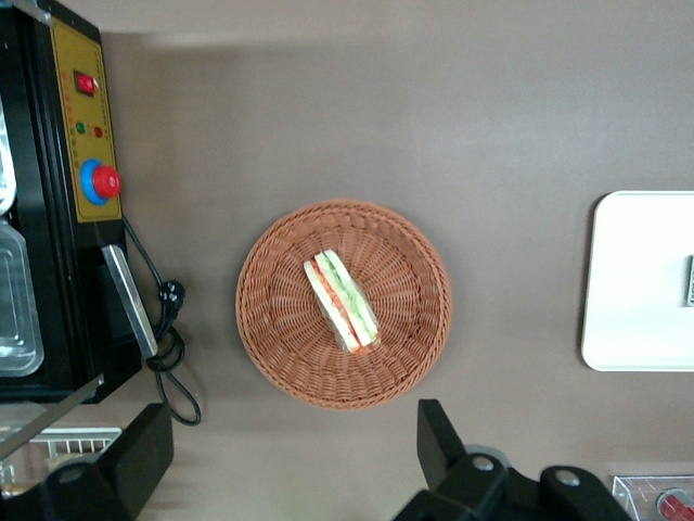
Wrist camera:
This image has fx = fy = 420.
Give the sandwich's coordinates in the camera frame, in cm, with axes x right, y up, z backward.
Answer:
(-1.2, -4.6, -54.3)
